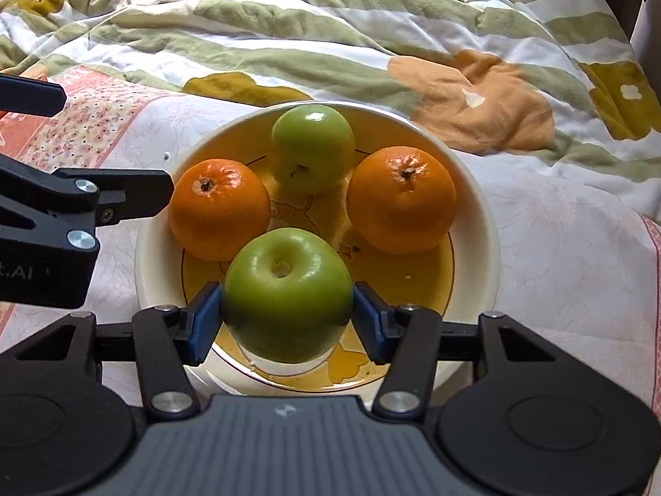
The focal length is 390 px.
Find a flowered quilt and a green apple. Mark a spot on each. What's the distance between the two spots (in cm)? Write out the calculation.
Flowered quilt: pixel (507, 58), depth ≈ 56.7 cm
Green apple: pixel (288, 290), depth ≈ 11.6 cm
Offset across the image ≈ 47.9 cm
Depth offset = 56.7 - 11.6 = 45.1 cm
Straight-line distance = √(offset across the image² + depth offset²) = √(47.9² + 45.1²) = 65.8 cm
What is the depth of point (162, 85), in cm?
63.9
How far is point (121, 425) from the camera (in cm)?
4.8
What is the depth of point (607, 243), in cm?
20.5
